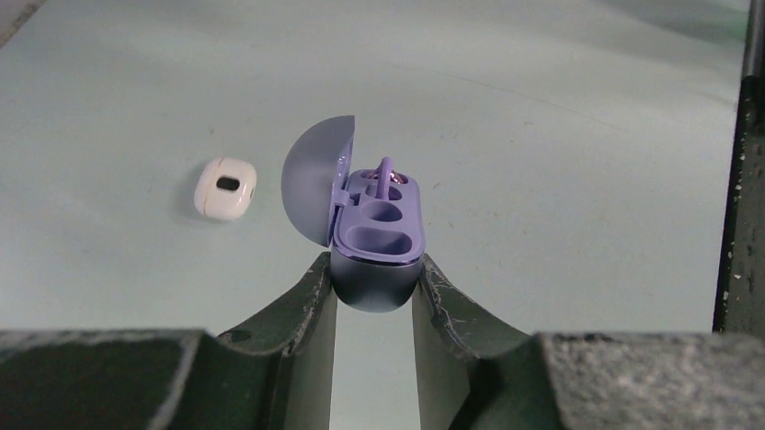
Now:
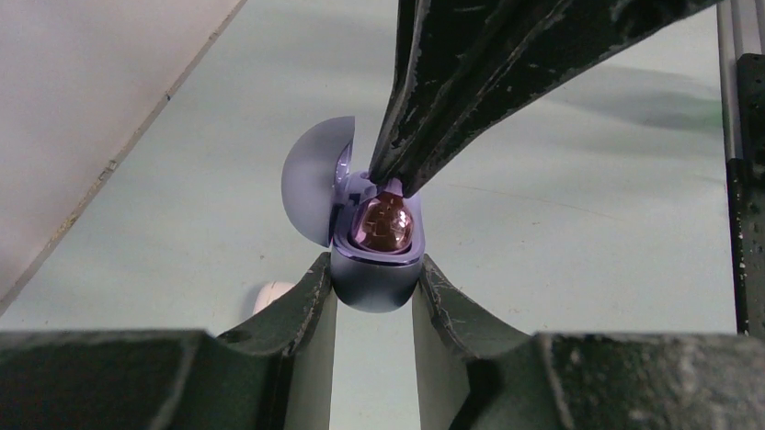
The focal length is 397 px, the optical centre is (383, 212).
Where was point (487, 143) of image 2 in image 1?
[482, 30]
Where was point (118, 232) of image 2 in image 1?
[32, 91]
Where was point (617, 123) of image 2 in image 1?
[628, 23]
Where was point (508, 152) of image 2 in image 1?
[504, 42]
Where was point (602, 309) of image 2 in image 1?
[586, 217]
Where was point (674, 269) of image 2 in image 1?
[665, 183]
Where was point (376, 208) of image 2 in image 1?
moved
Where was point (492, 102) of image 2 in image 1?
moved
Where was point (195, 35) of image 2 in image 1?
out of view
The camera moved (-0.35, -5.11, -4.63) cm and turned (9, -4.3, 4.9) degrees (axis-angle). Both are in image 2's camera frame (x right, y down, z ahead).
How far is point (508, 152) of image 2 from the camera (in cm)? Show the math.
Same point in image 1: (504, 42)
Lens distortion: small
Without the rotation = (504, 42) rotated by (-9, 4.3, -4.9) degrees = (518, 98)
Disparity in y = 98 - 152 = -54 px
Pixels from centre = 98 - 212 = -114 px
Depth = (focal length * move down - pixels from centre * move ahead) / disparity = (397 * (-5.11) - (-114) * (-4.63)) / (-54) = (-2028.67 - 527.82) / (-54) = -2556.49 / (-54) = 47.3 cm
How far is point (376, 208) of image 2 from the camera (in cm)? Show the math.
Same point in image 1: it moved, so can't triangulate
Depth: about 11.4 cm
